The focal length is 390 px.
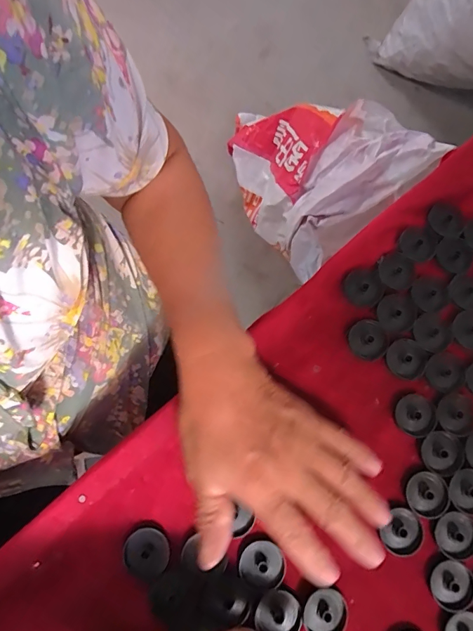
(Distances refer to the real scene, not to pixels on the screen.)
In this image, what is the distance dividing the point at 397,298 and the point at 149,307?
277 mm

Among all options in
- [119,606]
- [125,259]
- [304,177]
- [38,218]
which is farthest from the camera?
[304,177]

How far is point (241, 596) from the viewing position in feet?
0.959

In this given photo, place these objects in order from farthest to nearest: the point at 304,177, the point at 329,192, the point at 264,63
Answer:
1. the point at 264,63
2. the point at 304,177
3. the point at 329,192

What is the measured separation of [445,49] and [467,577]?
122.1 centimetres

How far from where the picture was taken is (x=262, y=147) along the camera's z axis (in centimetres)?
91.2

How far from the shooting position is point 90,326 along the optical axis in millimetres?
378

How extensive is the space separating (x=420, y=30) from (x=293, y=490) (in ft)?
4.209

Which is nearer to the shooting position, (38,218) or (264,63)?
(38,218)

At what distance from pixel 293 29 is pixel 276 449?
5.277 ft

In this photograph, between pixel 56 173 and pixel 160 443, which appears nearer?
pixel 56 173

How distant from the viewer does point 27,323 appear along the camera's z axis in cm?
27.1

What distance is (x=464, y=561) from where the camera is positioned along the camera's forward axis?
29.7 cm

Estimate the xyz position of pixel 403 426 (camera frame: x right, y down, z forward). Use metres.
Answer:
(0.137, 0.091, 0.323)

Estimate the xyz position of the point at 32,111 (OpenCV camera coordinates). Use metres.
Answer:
(-0.104, -0.104, 0.201)

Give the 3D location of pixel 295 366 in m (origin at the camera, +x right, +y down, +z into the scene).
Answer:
(0.050, 0.043, 0.330)

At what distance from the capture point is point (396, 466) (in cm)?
31.7

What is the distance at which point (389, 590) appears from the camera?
295 millimetres

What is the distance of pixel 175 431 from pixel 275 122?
30.83 inches

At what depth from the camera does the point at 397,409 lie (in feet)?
1.070

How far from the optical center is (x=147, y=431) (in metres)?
0.314

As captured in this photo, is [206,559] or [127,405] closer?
[206,559]

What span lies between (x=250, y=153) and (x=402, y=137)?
396 millimetres
